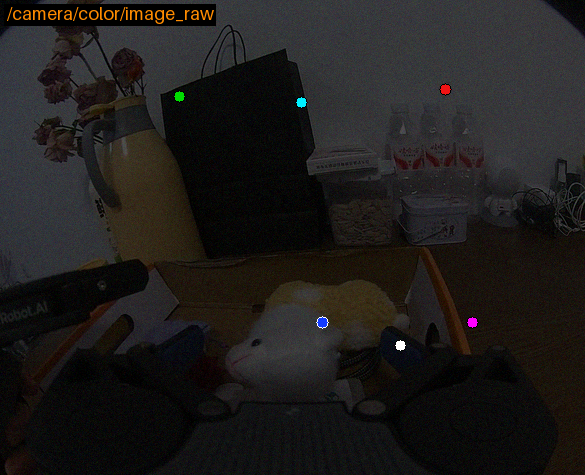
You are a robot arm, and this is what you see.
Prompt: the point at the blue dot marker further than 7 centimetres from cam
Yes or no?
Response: yes

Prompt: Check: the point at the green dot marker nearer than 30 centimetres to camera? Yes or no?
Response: no

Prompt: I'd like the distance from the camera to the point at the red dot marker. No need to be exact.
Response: 37 centimetres

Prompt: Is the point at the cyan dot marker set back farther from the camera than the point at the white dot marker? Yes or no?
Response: yes

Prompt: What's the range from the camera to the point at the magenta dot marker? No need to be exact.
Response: 23 centimetres

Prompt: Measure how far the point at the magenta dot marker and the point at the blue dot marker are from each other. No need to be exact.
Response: 19 centimetres

